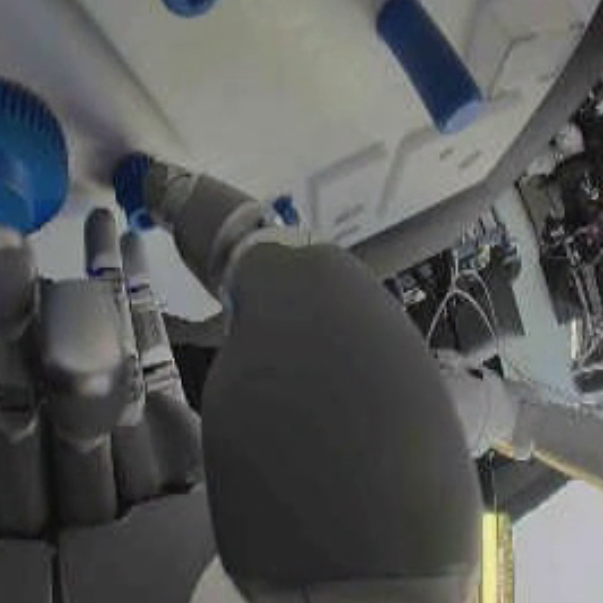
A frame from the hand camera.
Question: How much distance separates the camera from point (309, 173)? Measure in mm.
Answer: 180 mm

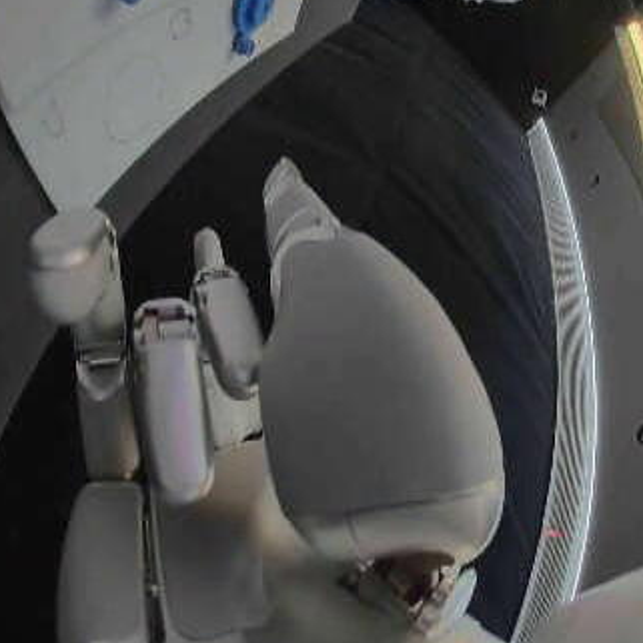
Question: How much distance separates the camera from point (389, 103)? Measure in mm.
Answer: 1131 mm

